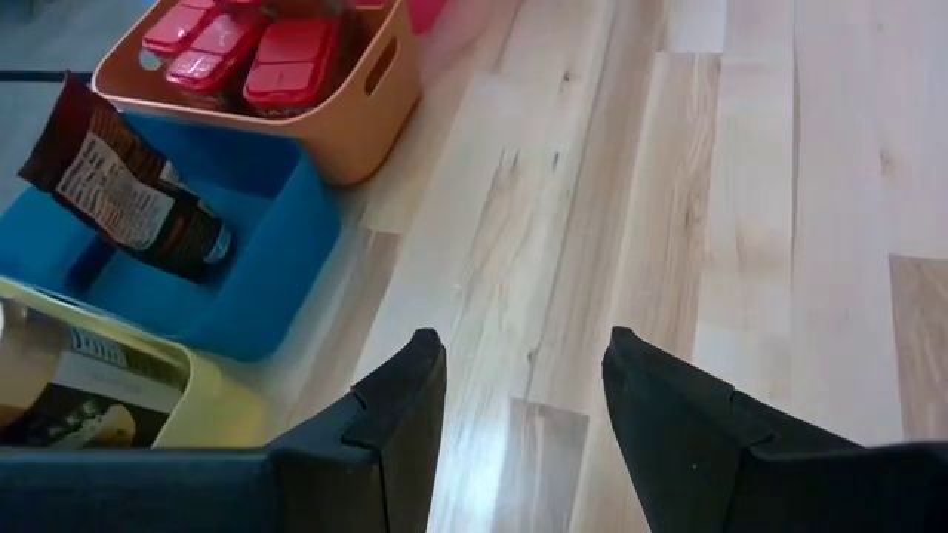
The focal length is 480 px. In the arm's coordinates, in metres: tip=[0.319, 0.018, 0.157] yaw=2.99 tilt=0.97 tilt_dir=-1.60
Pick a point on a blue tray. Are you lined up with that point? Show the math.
Blue tray: pixel (248, 171)
Spot straight below the gripper: (555, 485)
Gap right in the image: about -0.189 m
Gap up in the image: about 0.200 m
Image right, in the arm's axes = (cos(yaw), sin(yaw)) = (cos(2.99), sin(2.99)) = (-0.989, 0.151)
Image up, in the arm's axes = (-sin(yaw), cos(yaw)) = (-0.151, -0.989)
Move = gap right * image right + gap up * image up = -0.189 * (-0.989, 0.151) + 0.200 * (-0.151, -0.989) = (0.157, -0.226) m
Target = tip + move = (0.319, 0.018) + (0.157, -0.226) = (0.476, -0.208) m
Distance to move = sqrt(0.157^2 + (-0.226)^2) = 0.275 m
Lined up (within 0.02 m)? 0.275 >= 0.02, so no
